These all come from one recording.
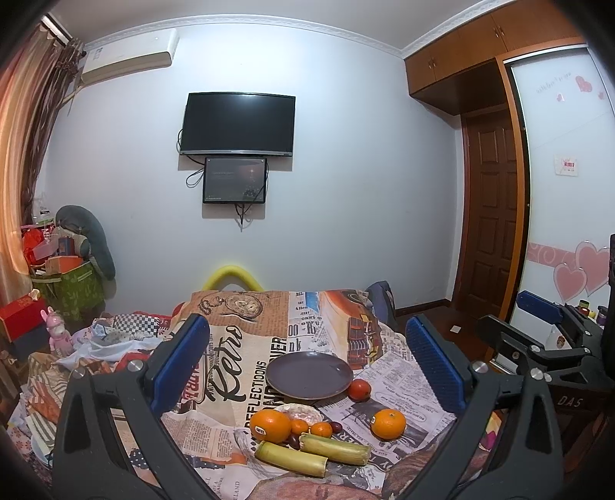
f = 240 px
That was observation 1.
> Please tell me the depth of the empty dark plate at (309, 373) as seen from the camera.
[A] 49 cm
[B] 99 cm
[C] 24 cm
A
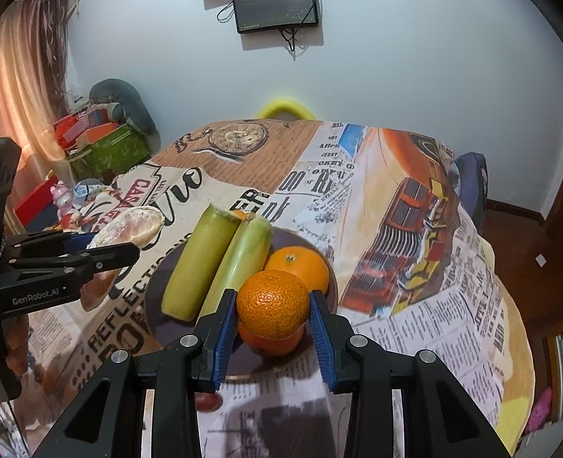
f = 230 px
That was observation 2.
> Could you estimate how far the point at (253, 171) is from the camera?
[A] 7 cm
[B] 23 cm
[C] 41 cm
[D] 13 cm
C
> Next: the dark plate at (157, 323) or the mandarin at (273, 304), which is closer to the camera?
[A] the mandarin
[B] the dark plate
A
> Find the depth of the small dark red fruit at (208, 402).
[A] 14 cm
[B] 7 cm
A
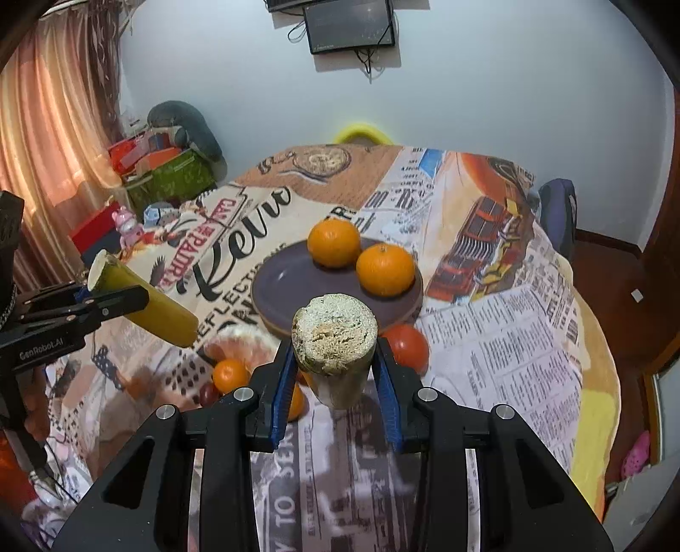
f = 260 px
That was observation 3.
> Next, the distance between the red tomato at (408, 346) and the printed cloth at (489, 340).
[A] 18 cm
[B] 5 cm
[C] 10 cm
C
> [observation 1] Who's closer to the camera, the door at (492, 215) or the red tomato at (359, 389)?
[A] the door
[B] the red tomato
B
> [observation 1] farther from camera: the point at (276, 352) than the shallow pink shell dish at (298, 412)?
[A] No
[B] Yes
B
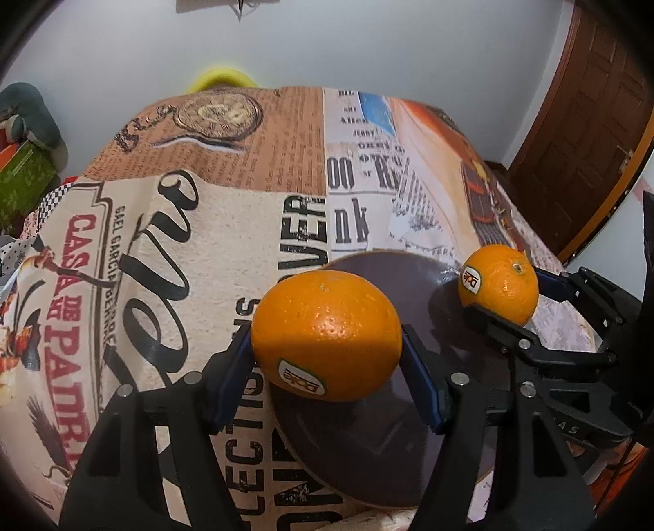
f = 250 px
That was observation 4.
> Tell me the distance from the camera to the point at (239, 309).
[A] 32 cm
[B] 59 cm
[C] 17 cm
C
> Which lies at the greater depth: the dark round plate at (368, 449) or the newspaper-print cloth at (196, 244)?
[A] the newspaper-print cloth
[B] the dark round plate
A
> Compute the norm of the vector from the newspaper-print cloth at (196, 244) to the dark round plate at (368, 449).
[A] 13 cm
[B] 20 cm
B
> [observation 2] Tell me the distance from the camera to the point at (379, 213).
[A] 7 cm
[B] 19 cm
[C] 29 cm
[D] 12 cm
C
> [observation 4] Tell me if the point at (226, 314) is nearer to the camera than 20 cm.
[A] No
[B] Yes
B
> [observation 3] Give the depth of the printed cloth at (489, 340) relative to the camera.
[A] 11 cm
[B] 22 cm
B
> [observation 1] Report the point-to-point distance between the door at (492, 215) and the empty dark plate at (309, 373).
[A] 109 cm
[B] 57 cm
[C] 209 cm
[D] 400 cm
C
